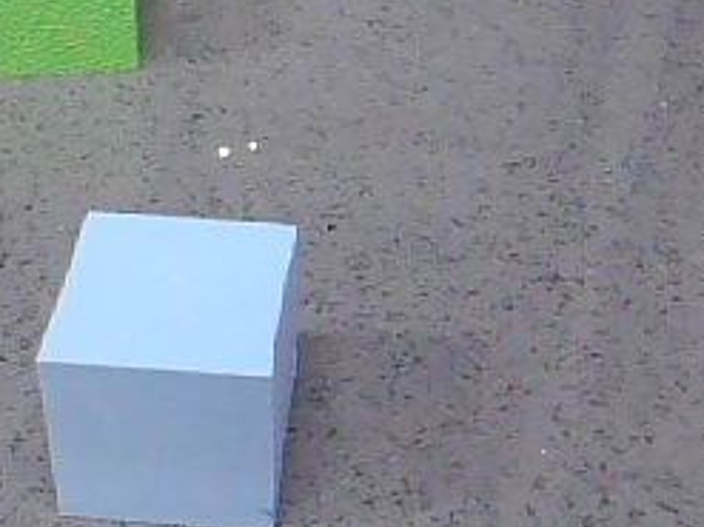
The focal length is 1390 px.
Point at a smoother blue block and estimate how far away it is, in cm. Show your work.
Location: (163, 368)
Opposite edges: (156, 520), (176, 219)
Span in pixels = sqrt((176 - 156)^2 + (520 - 219)^2) = 302 px
Physical span ≈ 8.2 cm
Distance = focal length * physical span / span in pixels = 1390 * 8.2 / 302 = 37.7 cm
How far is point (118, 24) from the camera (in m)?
0.554
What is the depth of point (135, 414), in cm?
35.8
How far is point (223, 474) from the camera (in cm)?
37.0
